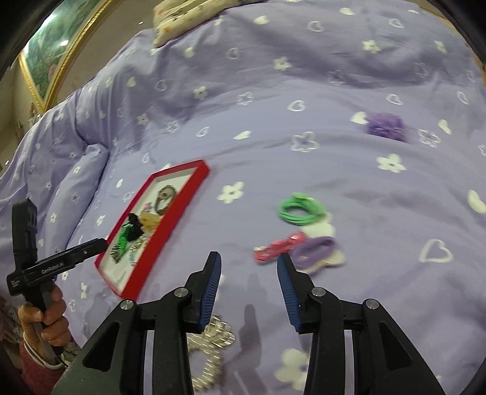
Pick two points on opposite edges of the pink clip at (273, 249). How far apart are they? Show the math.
Physical size ≈ 6.1 cm
Endpoints: (254, 259), (306, 235)
Size in pixels = √((306 - 254)² + (259 - 235)²) = 57 px
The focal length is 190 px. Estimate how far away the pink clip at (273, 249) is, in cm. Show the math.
Depth = focal length · physical size / size in pixels = 190 · 6.1 / 57 = 20.3 cm
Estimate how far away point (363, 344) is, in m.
0.05
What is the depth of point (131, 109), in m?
0.51
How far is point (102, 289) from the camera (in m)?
0.27
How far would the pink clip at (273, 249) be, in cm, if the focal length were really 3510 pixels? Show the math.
Depth = focal length · physical size / size in pixels = 3510 · 6.1 / 57 = 375.6 cm
